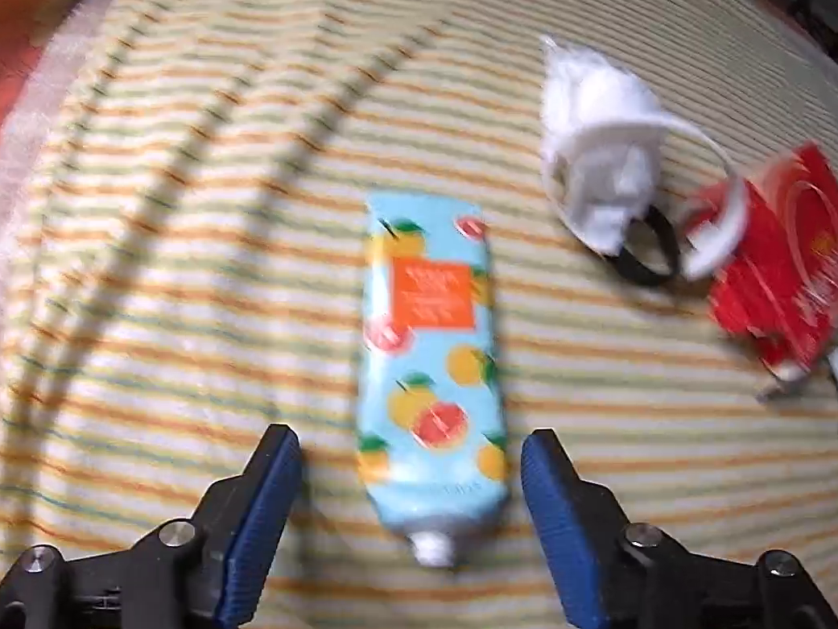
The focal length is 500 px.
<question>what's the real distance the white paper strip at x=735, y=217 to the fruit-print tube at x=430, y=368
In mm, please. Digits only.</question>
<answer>120</answer>
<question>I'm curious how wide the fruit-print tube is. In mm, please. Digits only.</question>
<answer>37</answer>
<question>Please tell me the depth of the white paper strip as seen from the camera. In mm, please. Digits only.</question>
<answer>144</answer>
